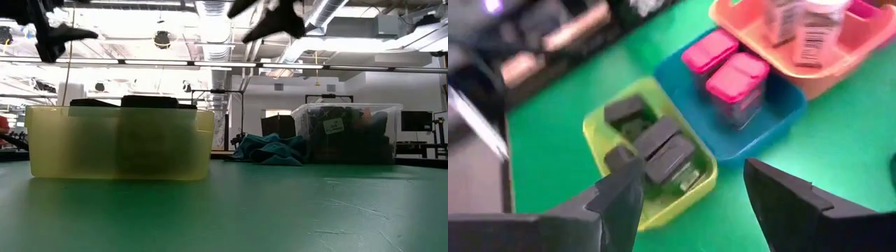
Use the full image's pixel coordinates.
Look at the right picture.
**Question:** lateral offset of the yellow tray at (599, 133) from the end effector's fingertips. Tell me briefly.
**Answer:** I'd say 12.8 cm left.

**Question:** How far is the yellow tray at (599, 133) in front of your fingers, counting only the gripper's forward direction? Tell me briefly.
**Answer:** 23.7 cm from the fingertips.

**Question:** Is the blue tray at (777, 114) found on the right side of the jaws from the camera's view? True or false?
**Answer:** True.

